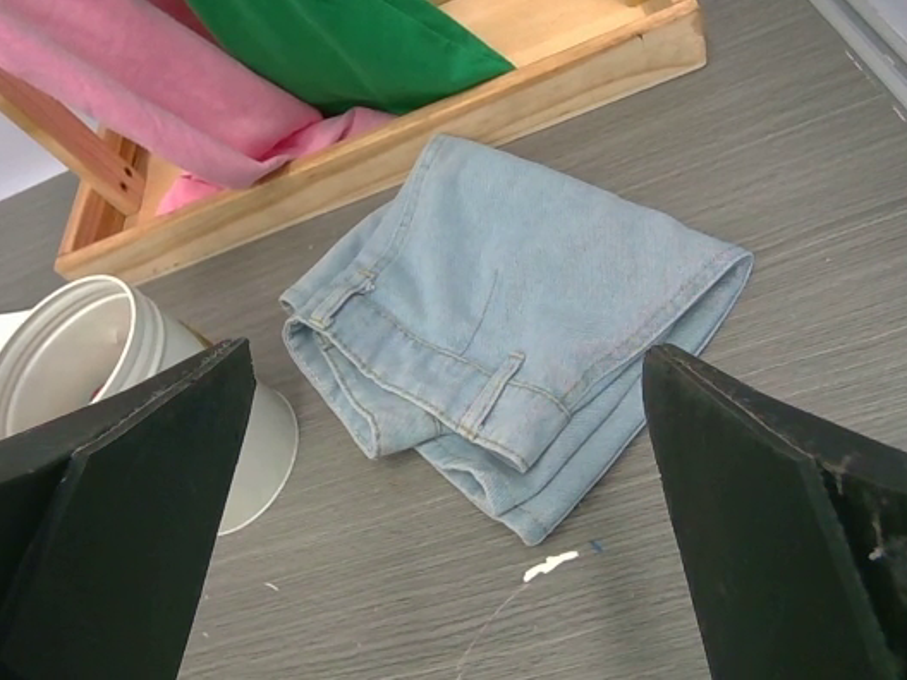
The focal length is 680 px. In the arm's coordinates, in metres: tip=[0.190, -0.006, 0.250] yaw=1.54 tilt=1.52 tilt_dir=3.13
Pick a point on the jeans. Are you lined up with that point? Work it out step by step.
Jeans: at (473, 328)
Going straight down, the gripper lands at: (632, 587)
Error right in the picture ≈ -0.073 m
Error up in the picture ≈ 0.156 m
Picture right, in the arm's axes = (cos(yaw), sin(yaw)) = (cos(1.54), sin(1.54)) = (0.031, 1.000)
Picture up, in the arm's axes = (-sin(yaw), cos(yaw)) = (-1.000, 0.031)
Move = error right · picture right + error up · picture up = -0.073 · (0.031, 1.000) + 0.156 · (-1.000, 0.031) = (-0.158, -0.068) m
Goal = tip + move = (0.190, -0.006) + (-0.158, -0.068) = (0.032, -0.074) m
Length of the move = √((-0.158)² + (-0.068)²) = 0.172 m
Lined up (within 0.02 m)? 0.172 ≥ 0.02, so no
